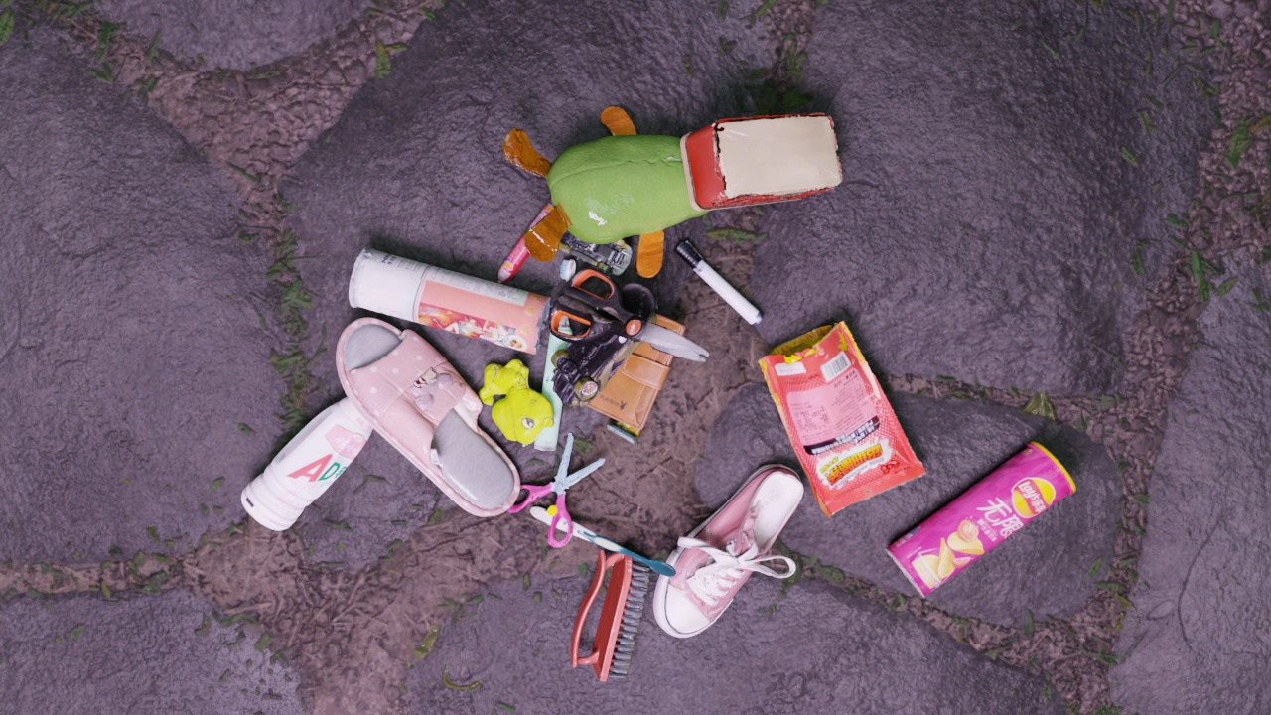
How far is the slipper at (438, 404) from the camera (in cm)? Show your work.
Edge pixels: (344, 329), (516, 500)
True size across the line of sight ≈ 27.3 cm
Apparent size = √((516 − 344)² + (500 − 329)²) = 243 px
Focal length ≈ 910 px
Distance from the camera = focal length × true size ÷ apparent size = 910 × 27.3 ÷ 243 = 102.2 cm
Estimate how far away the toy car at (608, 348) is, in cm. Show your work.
Edge pixels: (588, 277), (587, 402)
True size across the line of sight ≈ 13.8 cm
Apparent size = √((588 − 587)² + (402 − 277)²) = 125 px
Distance from the camera = focal length × true size ÷ apparent size = 910 × 13.8 ÷ 125 = 100.5 cm
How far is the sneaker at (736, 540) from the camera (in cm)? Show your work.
Edge pixels: (654, 618), (803, 485)
True size across the line of sight ≈ 22.8 cm
Apparent size = √((803 − 654)² + (618 − 485)²) = 200 px
Distance from the camera = focal length × true size ÷ apparent size = 910 × 22.8 ÷ 200 = 103.7 cm
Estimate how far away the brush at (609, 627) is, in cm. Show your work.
Edge pixels: (628, 557), (598, 680)
True size across the line of sight ≈ 14.7 cm
Apparent size = √((628 − 598)² + (680 − 557)²) = 127 px
Distance from the camera = focal length × true size ÷ apparent size = 910 × 14.7 ÷ 127 = 105.3 cm
